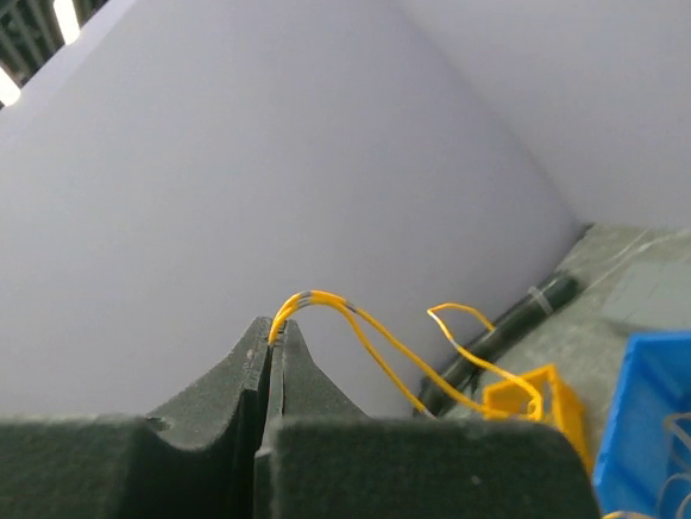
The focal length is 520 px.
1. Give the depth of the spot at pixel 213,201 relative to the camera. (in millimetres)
854 millimetres
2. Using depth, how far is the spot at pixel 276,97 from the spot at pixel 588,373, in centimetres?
66.7 centimetres
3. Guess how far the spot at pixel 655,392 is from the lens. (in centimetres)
67.7 centimetres
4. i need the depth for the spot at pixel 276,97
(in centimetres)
86.7 centimetres
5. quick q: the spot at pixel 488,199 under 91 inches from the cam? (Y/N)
Y
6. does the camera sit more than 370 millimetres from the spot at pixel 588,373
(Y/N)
Y
